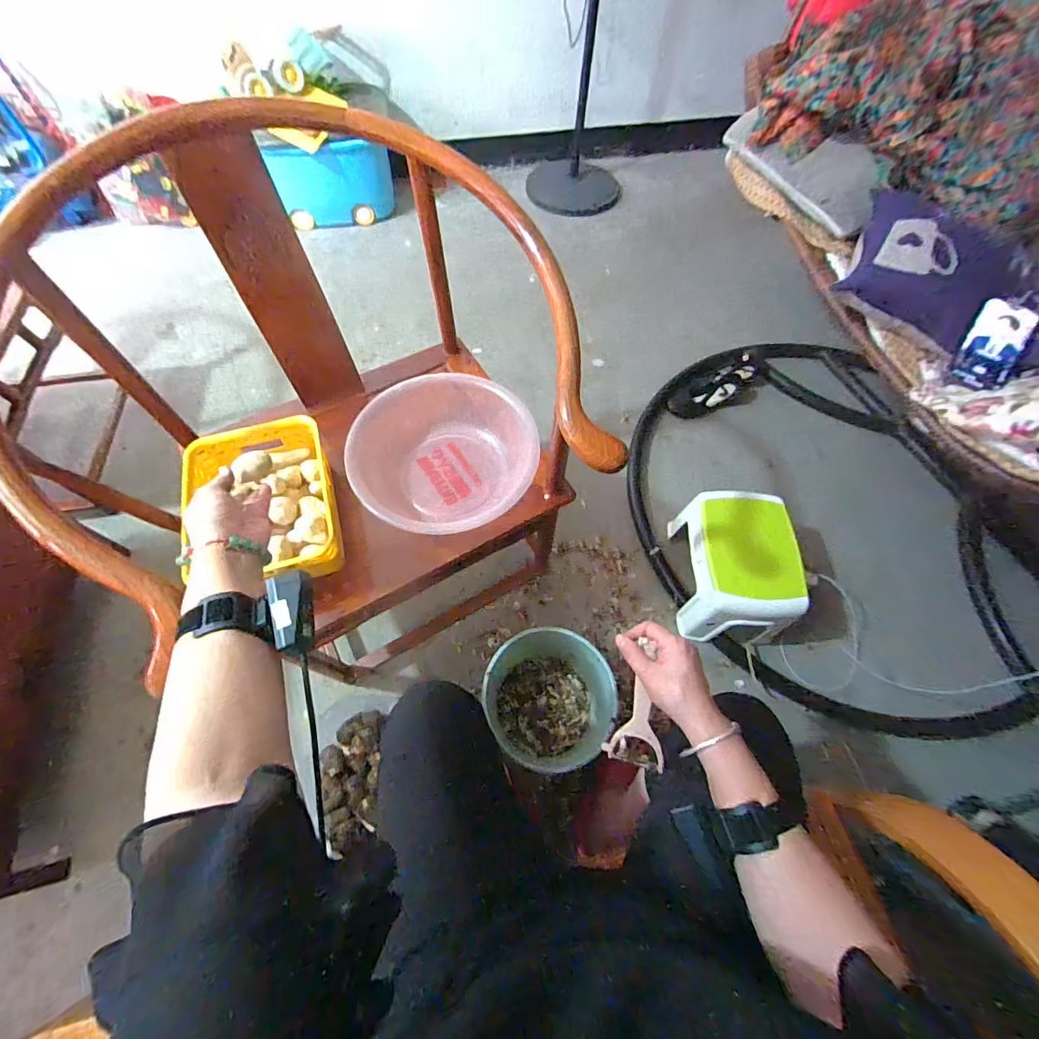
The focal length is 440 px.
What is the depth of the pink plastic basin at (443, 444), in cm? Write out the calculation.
Endpoints: (343, 453), (541, 453)
Physical span ~ 33.2 cm
Span in the image = 541 - 343 = 198 px
Depth = focal length * physical span / span in the image = 440 * 33.2 / 198 = 73.8 cm
